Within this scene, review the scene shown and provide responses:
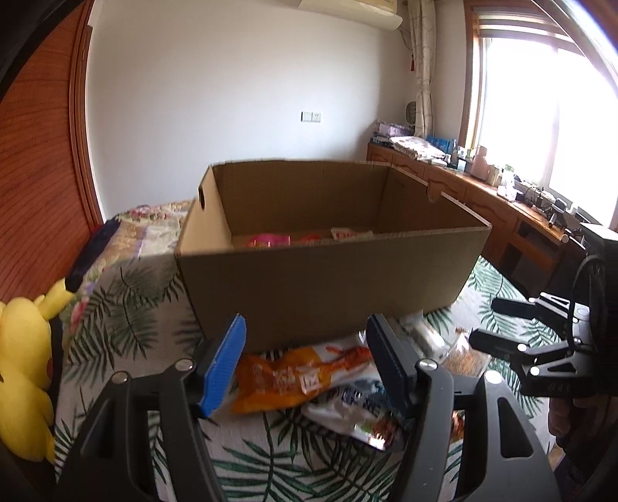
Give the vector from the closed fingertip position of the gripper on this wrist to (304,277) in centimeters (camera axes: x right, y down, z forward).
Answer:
(-0.2, -2.0, 3.0)

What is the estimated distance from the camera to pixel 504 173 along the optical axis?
1058mm

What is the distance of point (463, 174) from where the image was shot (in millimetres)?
1283

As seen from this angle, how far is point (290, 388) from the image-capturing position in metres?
0.165

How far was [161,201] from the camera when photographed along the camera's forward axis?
171.3cm

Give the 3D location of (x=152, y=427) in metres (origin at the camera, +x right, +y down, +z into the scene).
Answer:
(-0.130, 0.144, 0.127)

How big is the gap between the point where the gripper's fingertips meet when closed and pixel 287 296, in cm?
4.0

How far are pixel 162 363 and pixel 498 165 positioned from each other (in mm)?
1864

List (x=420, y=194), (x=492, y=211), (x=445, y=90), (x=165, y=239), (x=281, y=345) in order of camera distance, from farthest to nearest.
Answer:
(x=445, y=90) > (x=492, y=211) > (x=165, y=239) > (x=420, y=194) > (x=281, y=345)

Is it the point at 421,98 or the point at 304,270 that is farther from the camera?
the point at 421,98

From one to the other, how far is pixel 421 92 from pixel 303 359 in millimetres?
2147

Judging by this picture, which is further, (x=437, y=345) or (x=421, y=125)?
(x=421, y=125)

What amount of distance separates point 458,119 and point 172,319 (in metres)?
2.112

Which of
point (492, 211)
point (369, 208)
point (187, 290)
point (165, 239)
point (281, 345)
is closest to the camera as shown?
point (187, 290)

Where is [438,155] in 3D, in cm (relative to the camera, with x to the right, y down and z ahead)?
(96.2, -74.2, 144.4)

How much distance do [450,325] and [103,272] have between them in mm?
505

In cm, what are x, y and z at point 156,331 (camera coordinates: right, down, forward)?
(-16.5, 8.2, 21.1)

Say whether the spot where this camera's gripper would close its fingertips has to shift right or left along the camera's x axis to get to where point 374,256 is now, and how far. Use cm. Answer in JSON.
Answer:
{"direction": "right", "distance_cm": 4.9}

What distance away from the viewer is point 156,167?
1536 millimetres

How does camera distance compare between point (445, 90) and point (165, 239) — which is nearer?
point (165, 239)

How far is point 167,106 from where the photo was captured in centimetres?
130.1

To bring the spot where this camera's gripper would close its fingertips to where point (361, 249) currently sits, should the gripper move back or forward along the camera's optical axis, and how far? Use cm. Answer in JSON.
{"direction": "forward", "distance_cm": 2.9}

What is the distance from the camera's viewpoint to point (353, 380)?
16.9cm

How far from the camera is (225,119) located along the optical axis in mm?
1538

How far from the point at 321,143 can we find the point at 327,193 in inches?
69.21

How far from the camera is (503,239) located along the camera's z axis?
0.951 metres

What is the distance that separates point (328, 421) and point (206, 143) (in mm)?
1942
